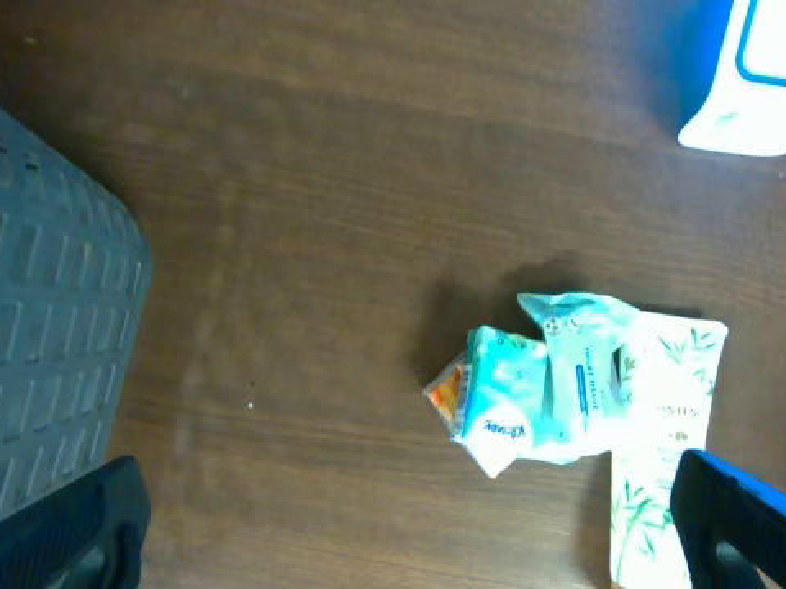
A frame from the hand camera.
- If you stood opposite the camera facing the lens, which side is the grey crate at x=22, y=254 on, right or left?
= right
- Which half, bottom or top, does the grey crate at x=22, y=254 occupy after the frame is given a three-quarter turn clockwise?
= bottom
- Would you be wrong to say the packet at x=585, y=319 is in neither the centre nor the right of the picture?
= yes
- Does the packet at x=585, y=319 fall inside the right half of the frame?
= yes
